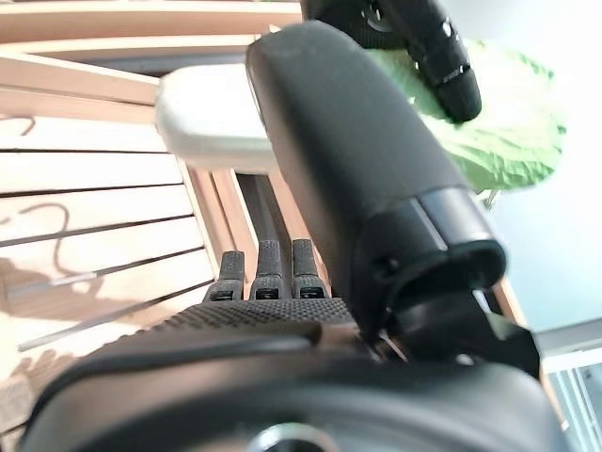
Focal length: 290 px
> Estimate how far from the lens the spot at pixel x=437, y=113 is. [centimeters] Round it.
~19 cm
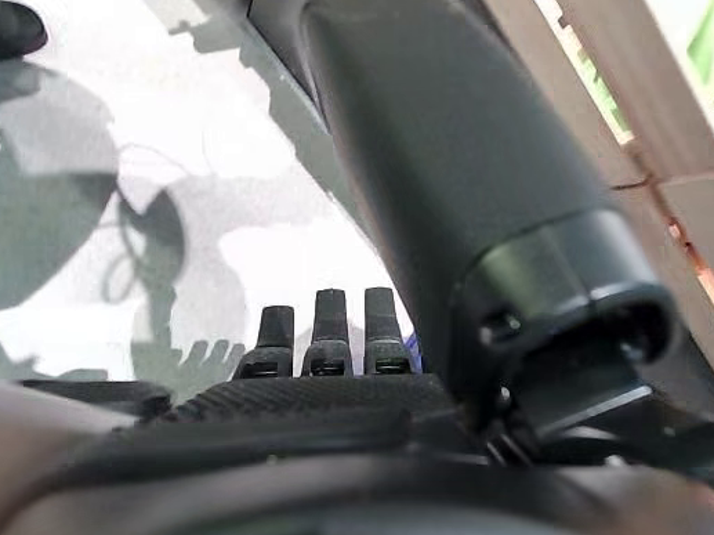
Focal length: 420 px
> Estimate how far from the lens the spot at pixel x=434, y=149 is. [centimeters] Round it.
~6 cm
